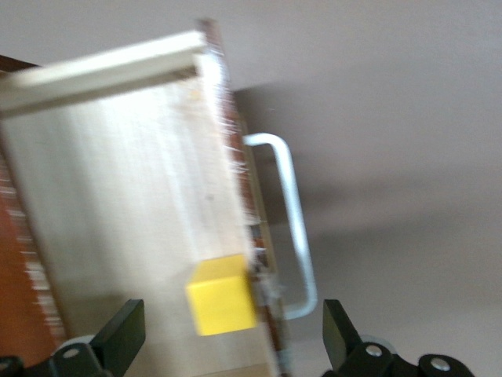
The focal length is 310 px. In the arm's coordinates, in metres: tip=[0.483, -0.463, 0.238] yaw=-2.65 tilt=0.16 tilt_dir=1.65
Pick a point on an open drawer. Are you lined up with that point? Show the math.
Open drawer: pixel (134, 196)
Spot straight below the gripper: (245, 251)
Offset right in the picture ≈ -0.107 m
Offset up in the picture ≈ 0.031 m
Picture right, in the arm's axes = (cos(yaw), sin(yaw)) = (cos(-2.65), sin(-2.65)) = (-0.882, -0.472)
Picture up, in the arm's axes = (-sin(yaw), cos(yaw)) = (0.472, -0.882)
Move = offset right * picture right + offset up * picture up = -0.107 * (-0.882, -0.472) + 0.031 * (0.472, -0.882) = (0.109, 0.023) m
New position = tip + move = (0.483, -0.463) + (0.109, 0.023) = (0.592, -0.440) m
Length of the move = sqrt(0.109^2 + 0.023^2) = 0.111 m
Lined up (within 0.02 m)? 0.111 >= 0.02, so no
